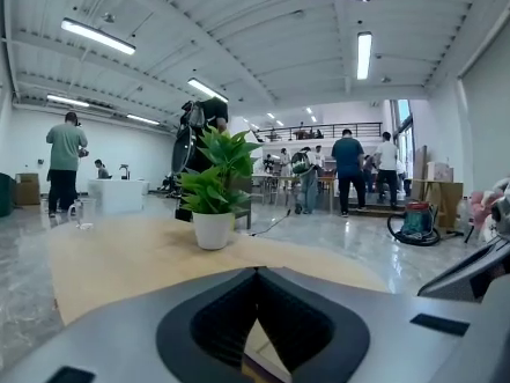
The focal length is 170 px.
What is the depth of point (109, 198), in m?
2.51
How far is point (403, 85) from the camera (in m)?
2.90
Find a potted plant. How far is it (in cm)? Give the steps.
Pixel: (211, 198)
Edges: (180, 182), (247, 194)
Span in pixels = √((247 − 180)² + (194 − 182)²) = 68 px
Real span ≈ 17.8 cm
Distance from the camera = focal length × real span ÷ span in pixels = 170 × 17.8 ÷ 68 = 44.5 cm
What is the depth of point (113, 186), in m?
2.56
